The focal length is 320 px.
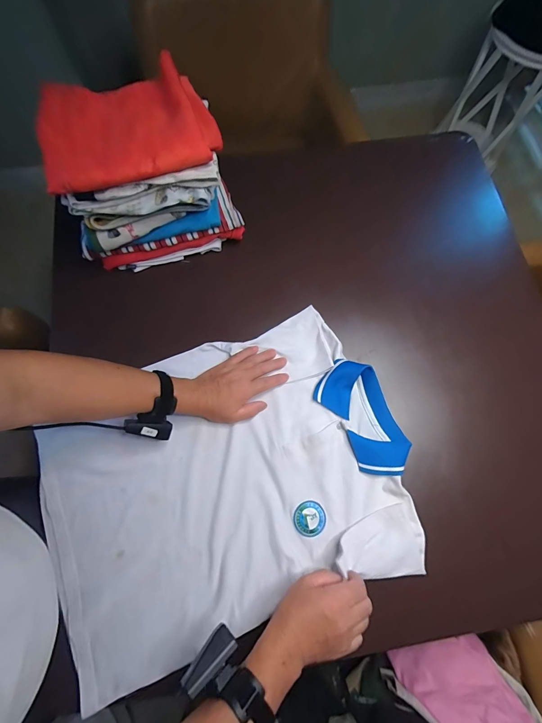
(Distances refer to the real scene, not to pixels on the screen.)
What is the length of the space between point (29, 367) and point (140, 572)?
0.357 metres

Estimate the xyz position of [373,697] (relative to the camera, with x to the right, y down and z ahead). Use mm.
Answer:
(198, 645, 618)

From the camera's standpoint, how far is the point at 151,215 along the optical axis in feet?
1.792

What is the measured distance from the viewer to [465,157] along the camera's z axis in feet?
2.468

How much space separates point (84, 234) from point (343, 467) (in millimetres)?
635

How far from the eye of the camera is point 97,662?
1.520 ft

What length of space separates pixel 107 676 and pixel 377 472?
19.44 inches

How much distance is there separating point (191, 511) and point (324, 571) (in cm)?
22.4

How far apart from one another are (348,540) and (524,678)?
504 mm

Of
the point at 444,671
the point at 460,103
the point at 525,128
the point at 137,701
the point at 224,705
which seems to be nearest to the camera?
the point at 224,705

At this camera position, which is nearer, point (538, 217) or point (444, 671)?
point (444, 671)

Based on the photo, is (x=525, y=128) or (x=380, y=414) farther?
(x=525, y=128)

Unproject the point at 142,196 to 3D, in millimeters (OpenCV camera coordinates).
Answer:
(-205, -262, 512)

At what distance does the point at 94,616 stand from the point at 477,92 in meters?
2.422

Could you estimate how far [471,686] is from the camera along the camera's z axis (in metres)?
0.576

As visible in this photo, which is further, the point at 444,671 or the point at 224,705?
the point at 444,671

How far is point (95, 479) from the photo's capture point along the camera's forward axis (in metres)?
0.530

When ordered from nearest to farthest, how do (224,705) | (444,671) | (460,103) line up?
(224,705) < (444,671) < (460,103)

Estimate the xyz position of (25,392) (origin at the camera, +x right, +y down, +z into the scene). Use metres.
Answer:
(-0.275, 0.035, 0.360)

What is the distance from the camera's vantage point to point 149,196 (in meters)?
0.515

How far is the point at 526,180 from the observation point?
69.71 inches

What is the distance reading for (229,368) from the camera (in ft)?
1.853

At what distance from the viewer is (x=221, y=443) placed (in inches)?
22.01
